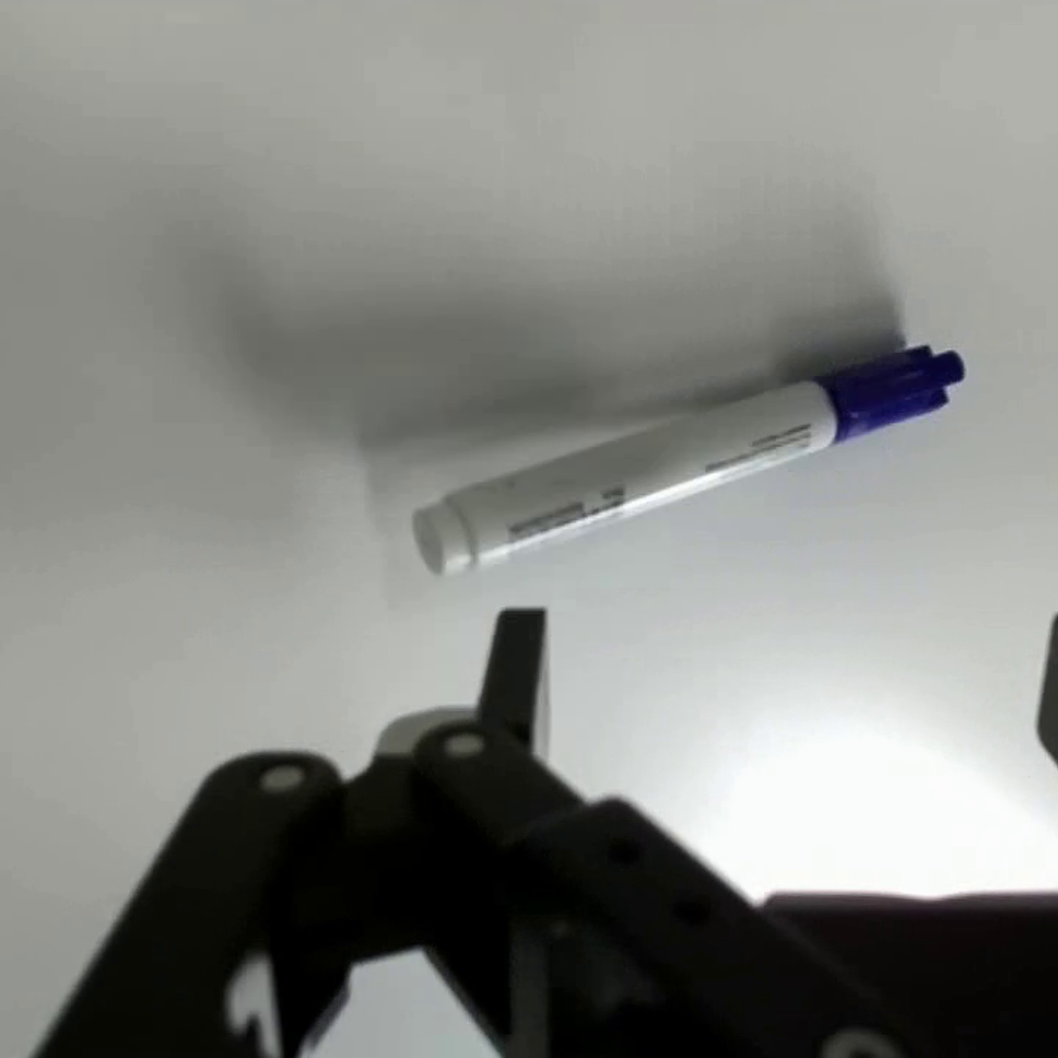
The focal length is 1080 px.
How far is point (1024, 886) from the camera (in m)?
0.398
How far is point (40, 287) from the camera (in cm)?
15.6
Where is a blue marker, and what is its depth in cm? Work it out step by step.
Pixel: (531, 509)
Edge pixels: (678, 420), (701, 490)
Span in the image = sqrt((701 - 678)**2 + (490 - 420)**2) = 74 px
Actual span ~ 1.5 cm
Distance = focal length * actual span / span in the image = 1080 * 1.5 / 74 = 21.9 cm
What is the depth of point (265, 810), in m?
0.106
